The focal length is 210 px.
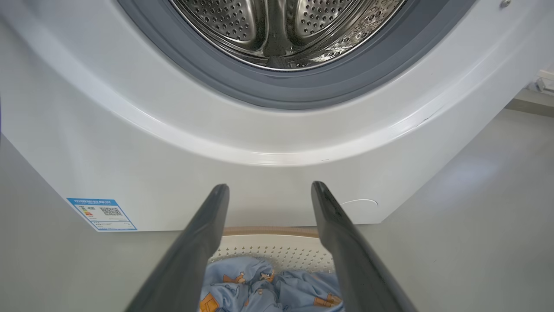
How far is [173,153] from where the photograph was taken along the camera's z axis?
0.23 m

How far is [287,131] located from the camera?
10.11 inches

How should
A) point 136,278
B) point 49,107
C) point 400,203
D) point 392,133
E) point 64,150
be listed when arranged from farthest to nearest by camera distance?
point 400,203 → point 136,278 → point 392,133 → point 64,150 → point 49,107

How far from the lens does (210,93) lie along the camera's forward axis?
0.20 metres

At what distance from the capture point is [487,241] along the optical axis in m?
0.50

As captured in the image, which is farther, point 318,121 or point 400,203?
point 400,203

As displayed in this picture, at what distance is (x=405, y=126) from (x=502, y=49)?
0.11 metres

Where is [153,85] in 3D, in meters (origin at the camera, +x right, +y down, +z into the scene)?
(-0.108, -0.057, 0.189)

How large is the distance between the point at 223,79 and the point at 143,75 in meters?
0.07

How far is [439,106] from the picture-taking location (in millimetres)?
245

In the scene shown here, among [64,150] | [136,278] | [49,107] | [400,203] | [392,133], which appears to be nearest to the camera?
[49,107]

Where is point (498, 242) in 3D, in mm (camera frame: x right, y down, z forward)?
(556, 230, 507)

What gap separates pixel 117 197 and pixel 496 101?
0.48 m

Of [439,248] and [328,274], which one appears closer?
[328,274]

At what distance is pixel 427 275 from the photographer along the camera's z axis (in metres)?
0.43

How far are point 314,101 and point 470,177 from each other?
721 millimetres

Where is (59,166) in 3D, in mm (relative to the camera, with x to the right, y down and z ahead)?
(-239, 18, 228)

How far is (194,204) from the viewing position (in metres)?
0.32

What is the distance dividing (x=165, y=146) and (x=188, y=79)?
3.04 inches

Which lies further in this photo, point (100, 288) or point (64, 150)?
point (100, 288)

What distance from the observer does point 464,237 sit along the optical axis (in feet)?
1.65

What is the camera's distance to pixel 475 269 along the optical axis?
0.45 metres

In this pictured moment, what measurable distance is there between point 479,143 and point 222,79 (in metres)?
1.01
